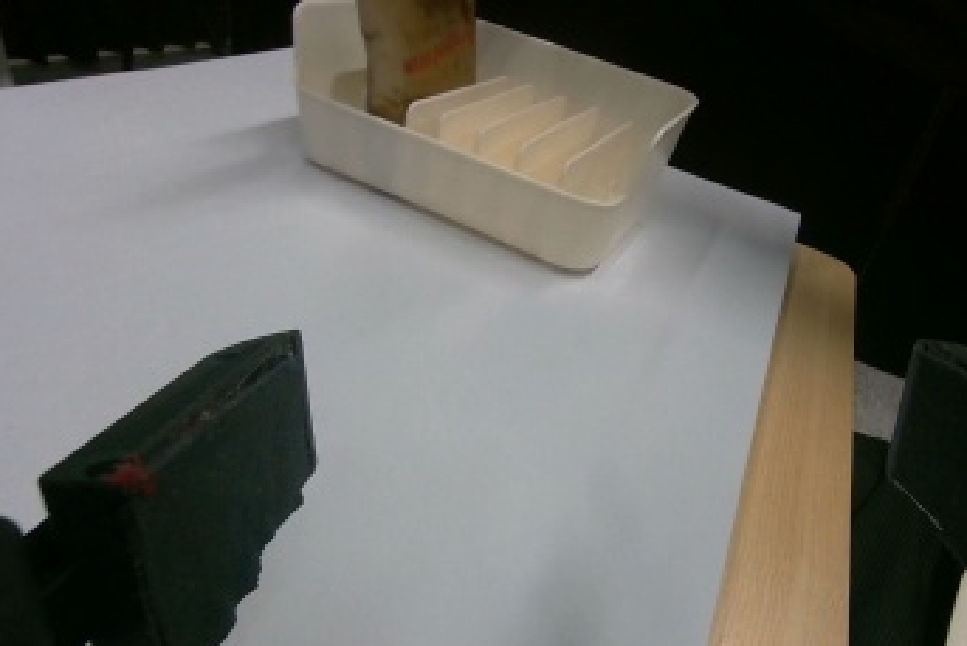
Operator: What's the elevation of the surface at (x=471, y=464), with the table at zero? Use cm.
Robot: Approx. 0.0 cm
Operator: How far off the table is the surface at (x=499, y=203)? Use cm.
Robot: Approx. 3.1 cm
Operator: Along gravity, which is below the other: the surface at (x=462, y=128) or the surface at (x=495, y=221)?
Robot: The surface at (x=495, y=221)
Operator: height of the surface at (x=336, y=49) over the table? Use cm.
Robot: Approx. 6.5 cm
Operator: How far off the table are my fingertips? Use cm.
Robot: Approx. 11.0 cm
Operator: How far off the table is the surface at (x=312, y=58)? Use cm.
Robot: Approx. 6.2 cm
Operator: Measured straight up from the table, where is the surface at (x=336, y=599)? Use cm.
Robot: Approx. 0.0 cm
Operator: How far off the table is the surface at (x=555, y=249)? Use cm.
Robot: Approx. 1.5 cm
